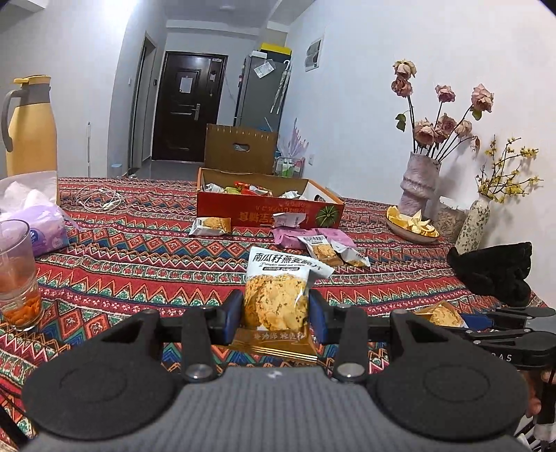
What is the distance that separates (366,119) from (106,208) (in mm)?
1407

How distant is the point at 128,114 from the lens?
9.058ft

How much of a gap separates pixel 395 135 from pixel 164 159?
440.3 cm

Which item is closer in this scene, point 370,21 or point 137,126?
point 370,21

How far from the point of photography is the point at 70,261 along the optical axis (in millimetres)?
303

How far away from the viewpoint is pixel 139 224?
46.1cm

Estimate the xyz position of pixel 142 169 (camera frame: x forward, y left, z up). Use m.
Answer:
(3.697, 2.141, 0.993)

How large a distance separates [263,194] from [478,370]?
58.7 cm

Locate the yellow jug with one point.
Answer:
[29,128]

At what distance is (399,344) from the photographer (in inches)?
2.87

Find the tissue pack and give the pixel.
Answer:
(45, 226)

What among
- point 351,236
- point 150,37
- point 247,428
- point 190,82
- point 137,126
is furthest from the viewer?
point 190,82

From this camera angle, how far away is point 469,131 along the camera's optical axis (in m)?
0.665

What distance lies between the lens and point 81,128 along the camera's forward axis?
81.37 inches

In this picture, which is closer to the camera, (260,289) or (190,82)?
(260,289)

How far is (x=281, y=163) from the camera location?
219.7 centimetres

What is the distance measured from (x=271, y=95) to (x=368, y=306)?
10.280 feet

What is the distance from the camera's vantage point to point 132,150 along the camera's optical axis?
3.301 metres

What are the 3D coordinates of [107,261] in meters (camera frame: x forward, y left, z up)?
(0.332, 0.255, -0.046)

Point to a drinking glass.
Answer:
[17, 274]
